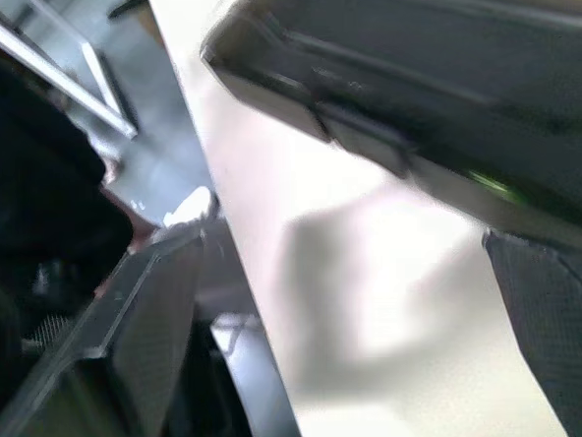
> Give me the depth of the spot at pixel 379,266. [cm] A rough figure will do. Return JSON.
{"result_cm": 14}
> Measured from the camera, is the spot at pixel 500,266 farther than the spot at pixel 370,425? Return JSON.
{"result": false}
> Less than 10cm between the lens and the spot at pixel 360,255? Return JSON.
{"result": false}
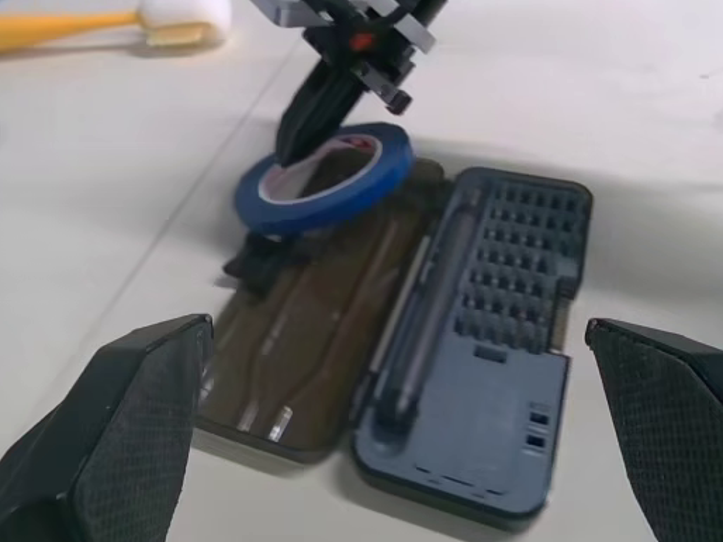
> Give me the depth of the spot at pixel 297,504. [cm] A rough figure will do. Return JSON.
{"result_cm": 23}
> Measured from the camera, is the spot at pixel 276,182 farther than the spot at pixel 251,131? Return JSON.
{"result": false}
> Less than 70cm between the lens and the spot at pixel 509,294? Return JSON.
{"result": true}
